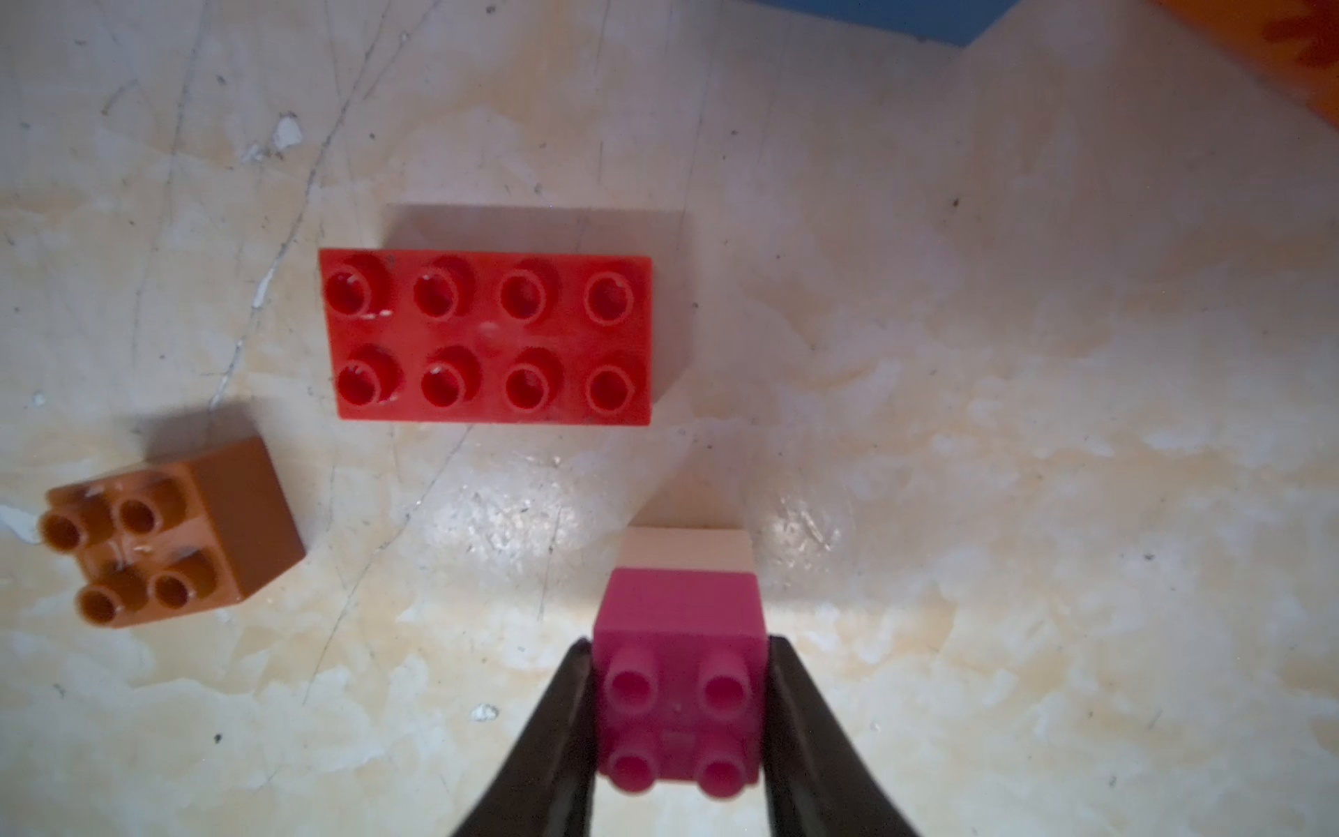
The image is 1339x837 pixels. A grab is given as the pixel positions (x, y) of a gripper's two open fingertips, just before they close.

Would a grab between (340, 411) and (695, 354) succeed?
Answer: Yes

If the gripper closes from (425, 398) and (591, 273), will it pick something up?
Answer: No

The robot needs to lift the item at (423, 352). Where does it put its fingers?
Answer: [[504, 203], [517, 457]]

